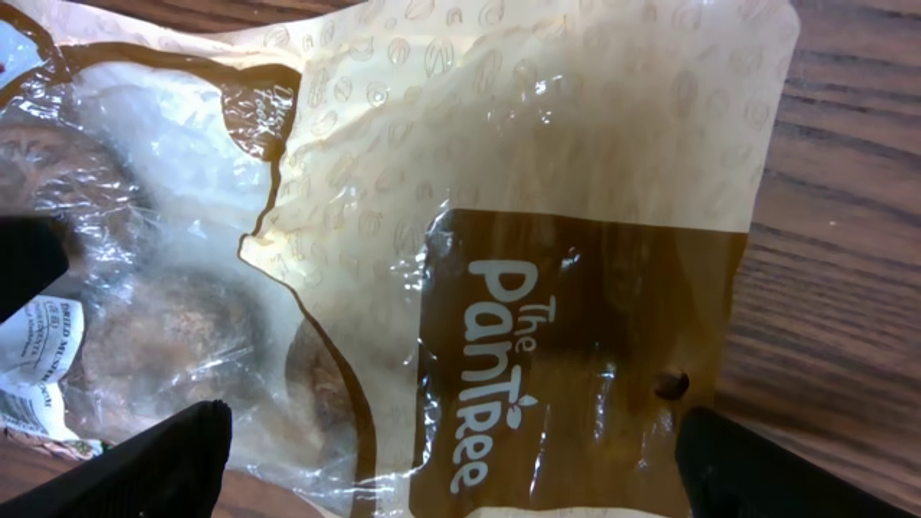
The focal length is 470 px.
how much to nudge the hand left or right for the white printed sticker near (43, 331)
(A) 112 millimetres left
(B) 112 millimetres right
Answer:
A
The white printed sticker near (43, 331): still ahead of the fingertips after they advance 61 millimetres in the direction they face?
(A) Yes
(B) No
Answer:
B
